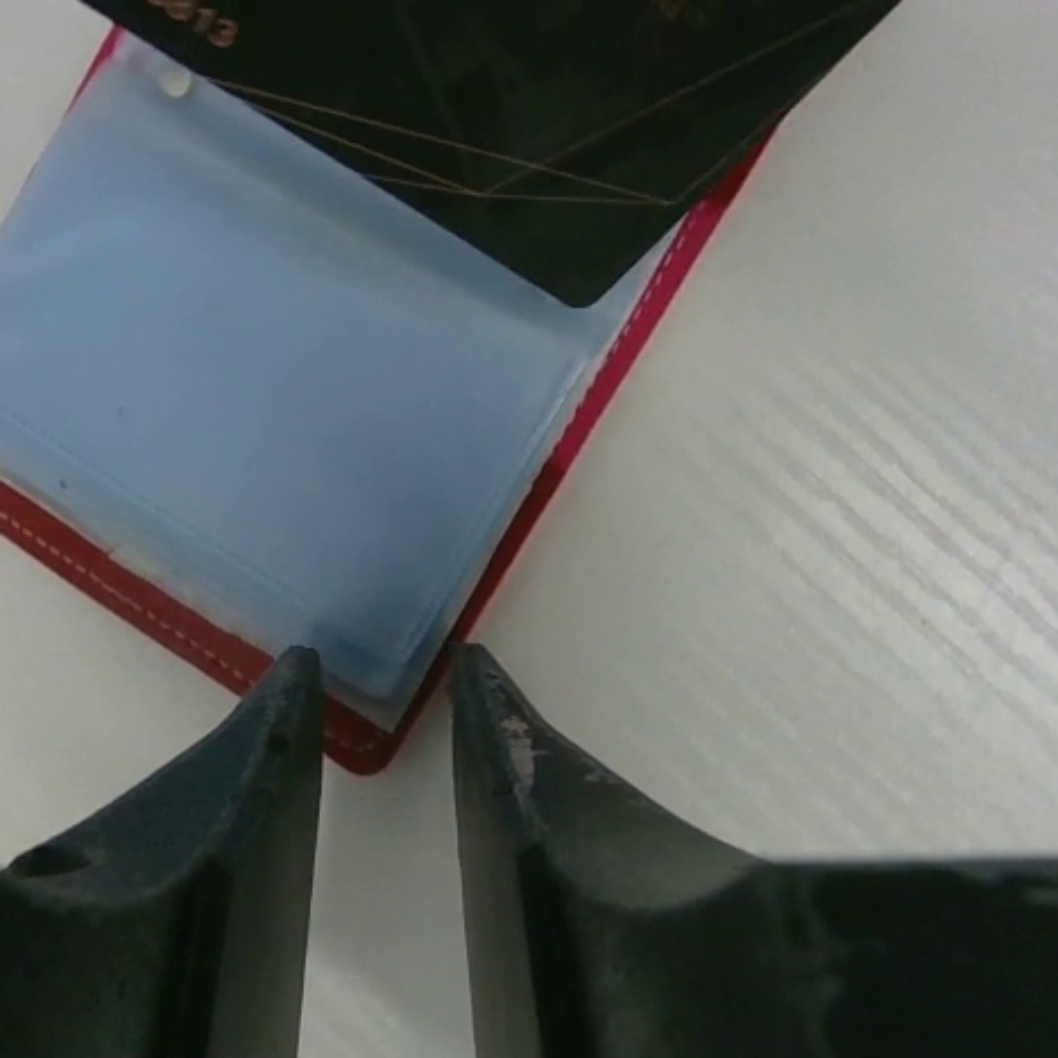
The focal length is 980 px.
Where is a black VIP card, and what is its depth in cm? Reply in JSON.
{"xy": [547, 118], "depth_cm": 10.6}
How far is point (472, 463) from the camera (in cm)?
14.4
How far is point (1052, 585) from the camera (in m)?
0.13
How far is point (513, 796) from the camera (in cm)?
8.9
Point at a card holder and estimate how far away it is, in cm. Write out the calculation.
Position in the image: (245, 395)
Endpoints: (31, 170), (554, 483)
Span in the image = √((554 − 31)² + (483 − 170)²) = 610 px
True span ≈ 10.1 cm
Depth = focal length × true span ÷ span in the image = 980 × 10.1 ÷ 610 = 16.2 cm
